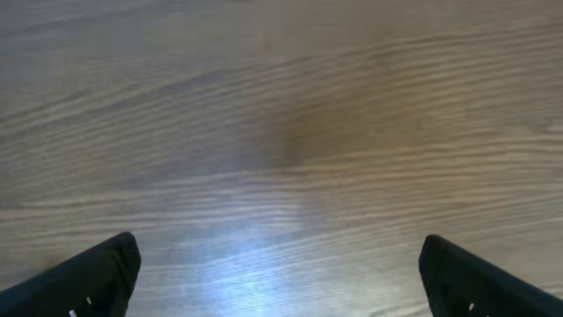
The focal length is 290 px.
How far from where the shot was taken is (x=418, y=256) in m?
0.305

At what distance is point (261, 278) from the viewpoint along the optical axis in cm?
30.1

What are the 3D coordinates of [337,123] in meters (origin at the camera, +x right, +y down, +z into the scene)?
(0.066, -0.044, 0.331)

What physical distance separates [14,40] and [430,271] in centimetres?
49.5

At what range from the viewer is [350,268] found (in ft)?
0.997

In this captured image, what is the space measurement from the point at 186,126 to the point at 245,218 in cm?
12.7

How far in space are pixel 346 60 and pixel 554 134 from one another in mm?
250

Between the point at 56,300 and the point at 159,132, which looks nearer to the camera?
the point at 56,300

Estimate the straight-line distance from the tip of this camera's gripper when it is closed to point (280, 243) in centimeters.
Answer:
21.6

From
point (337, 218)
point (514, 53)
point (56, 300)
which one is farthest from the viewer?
point (514, 53)

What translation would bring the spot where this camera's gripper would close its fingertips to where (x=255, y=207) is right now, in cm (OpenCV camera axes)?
(-2.7, 2.0, 21.7)

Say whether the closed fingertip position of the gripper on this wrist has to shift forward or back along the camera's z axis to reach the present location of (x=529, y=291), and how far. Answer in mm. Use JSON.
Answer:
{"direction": "back", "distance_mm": 36}

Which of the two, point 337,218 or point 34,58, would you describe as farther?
point 34,58

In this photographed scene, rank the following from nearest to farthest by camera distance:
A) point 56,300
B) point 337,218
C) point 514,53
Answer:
point 56,300 → point 337,218 → point 514,53

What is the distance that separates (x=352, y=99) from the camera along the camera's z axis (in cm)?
33.5

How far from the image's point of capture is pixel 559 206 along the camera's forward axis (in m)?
0.311

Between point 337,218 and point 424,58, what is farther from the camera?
point 424,58

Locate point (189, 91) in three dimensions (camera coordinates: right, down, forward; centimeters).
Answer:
(-10.7, -8.3, 34.1)

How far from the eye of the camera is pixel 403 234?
309 mm

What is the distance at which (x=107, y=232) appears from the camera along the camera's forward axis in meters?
0.313

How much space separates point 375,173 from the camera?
0.321m

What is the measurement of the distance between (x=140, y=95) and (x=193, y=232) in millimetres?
174

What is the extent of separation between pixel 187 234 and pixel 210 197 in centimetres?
4.6

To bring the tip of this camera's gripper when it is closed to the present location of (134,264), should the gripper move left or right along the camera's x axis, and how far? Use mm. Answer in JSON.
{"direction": "left", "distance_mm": 50}

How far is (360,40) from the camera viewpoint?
34.7 centimetres

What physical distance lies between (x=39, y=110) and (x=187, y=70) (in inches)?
7.18

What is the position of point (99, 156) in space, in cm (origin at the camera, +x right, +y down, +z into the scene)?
(-20.8, -0.6, 33.0)
